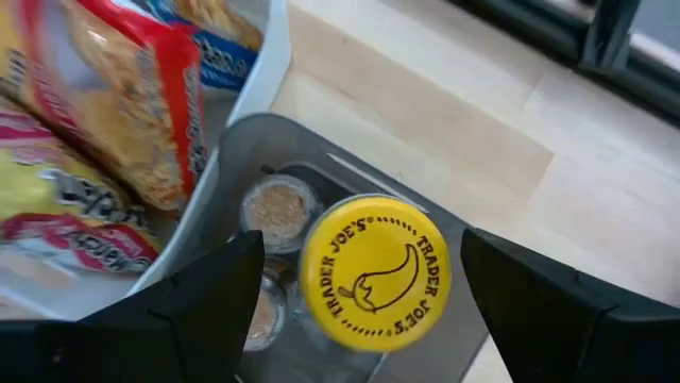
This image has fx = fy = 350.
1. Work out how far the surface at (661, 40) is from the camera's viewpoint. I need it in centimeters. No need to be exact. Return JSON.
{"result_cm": 22}
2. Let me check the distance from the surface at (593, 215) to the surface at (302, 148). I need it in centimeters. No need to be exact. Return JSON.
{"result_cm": 19}
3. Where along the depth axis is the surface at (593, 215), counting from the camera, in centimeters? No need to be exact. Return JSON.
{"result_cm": 22}
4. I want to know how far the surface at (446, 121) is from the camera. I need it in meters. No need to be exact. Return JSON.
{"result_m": 0.23}
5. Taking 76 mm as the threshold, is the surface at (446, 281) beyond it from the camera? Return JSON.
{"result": true}
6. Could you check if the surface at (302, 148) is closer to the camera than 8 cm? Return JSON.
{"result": false}
